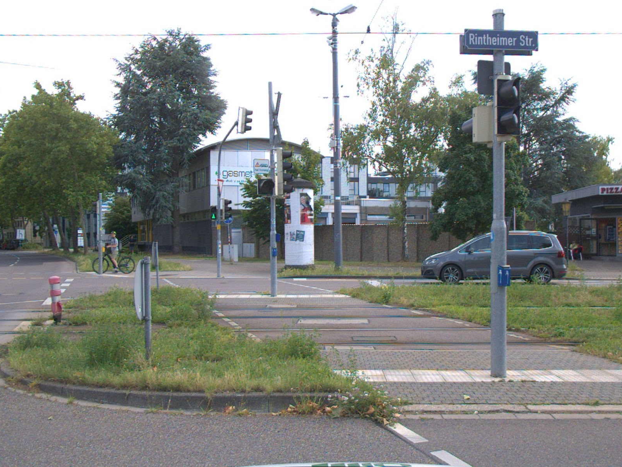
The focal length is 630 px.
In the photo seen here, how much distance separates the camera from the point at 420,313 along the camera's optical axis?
12.2 m

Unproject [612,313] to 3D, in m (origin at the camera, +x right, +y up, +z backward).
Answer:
(5.62, -1.41, -11.56)

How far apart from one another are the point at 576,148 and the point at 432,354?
53850 mm

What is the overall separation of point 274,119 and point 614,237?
27.7 meters

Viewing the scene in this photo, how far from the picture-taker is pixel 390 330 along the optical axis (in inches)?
402

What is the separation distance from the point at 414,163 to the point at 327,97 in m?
8.62

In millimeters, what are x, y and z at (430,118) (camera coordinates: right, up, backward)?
(6506, 6007, -34083)

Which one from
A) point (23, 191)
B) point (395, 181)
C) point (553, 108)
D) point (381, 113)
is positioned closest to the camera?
point (395, 181)

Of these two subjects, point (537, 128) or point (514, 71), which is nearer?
point (514, 71)

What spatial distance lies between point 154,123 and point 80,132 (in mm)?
11173

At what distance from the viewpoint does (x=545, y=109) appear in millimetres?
61906

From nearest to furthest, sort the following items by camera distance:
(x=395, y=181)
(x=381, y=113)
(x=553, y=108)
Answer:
(x=395, y=181) → (x=381, y=113) → (x=553, y=108)

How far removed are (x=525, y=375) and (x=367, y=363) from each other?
69.0 inches

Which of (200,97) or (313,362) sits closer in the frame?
(313,362)

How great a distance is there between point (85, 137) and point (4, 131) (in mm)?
25928

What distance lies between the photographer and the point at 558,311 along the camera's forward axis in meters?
12.3

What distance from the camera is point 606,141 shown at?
225ft

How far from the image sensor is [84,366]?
6443 mm

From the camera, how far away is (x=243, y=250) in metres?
50.0

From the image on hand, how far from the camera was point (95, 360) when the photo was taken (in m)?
6.73

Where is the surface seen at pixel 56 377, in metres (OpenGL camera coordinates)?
(-2.49, -1.34, -6.22)

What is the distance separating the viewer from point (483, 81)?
6.59 m
